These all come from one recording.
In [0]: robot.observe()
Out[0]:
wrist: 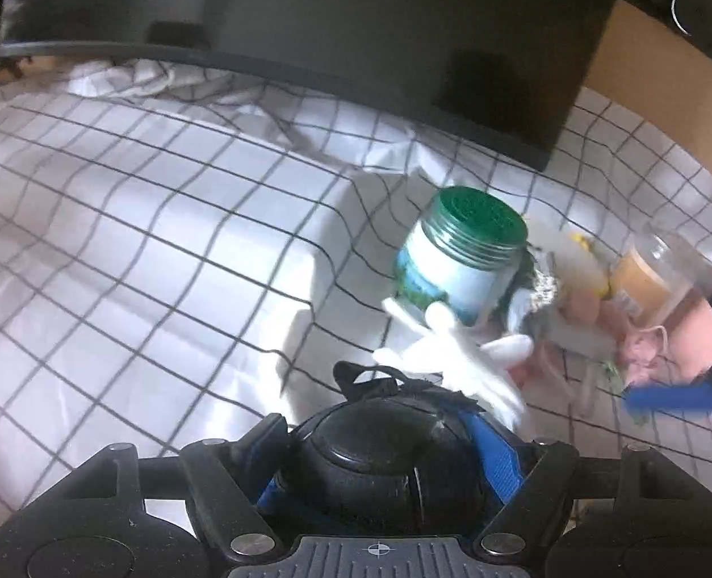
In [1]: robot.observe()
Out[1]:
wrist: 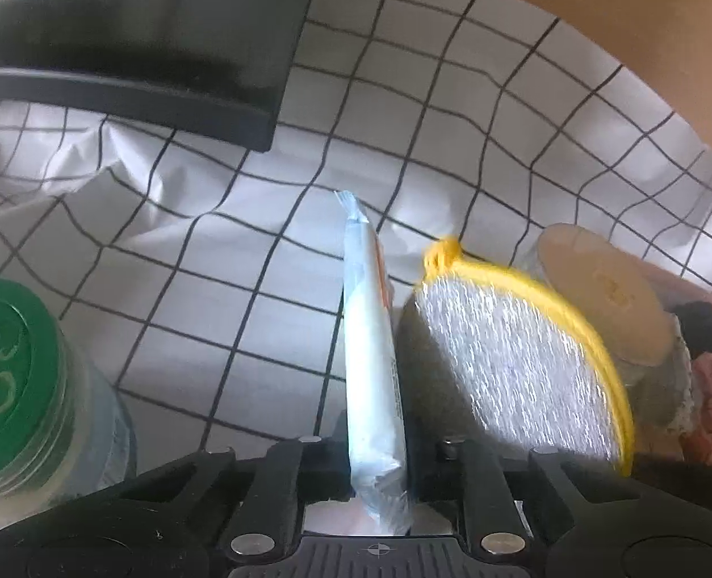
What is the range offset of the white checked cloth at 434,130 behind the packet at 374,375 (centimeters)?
12.8
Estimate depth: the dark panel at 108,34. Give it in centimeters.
13.4
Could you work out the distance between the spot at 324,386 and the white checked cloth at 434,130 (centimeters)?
15.8
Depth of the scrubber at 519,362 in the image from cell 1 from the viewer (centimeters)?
11.4
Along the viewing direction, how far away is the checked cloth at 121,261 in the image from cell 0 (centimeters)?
25.9
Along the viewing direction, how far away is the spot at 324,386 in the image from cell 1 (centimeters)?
19.6
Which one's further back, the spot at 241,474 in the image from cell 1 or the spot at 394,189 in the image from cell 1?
spot at 394,189 in the image from cell 1
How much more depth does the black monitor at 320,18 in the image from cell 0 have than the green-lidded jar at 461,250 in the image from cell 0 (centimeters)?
8.1
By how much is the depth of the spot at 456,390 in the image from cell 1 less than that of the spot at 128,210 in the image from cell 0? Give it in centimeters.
14.4
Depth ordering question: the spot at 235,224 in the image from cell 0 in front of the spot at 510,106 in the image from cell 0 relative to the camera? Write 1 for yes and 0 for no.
1
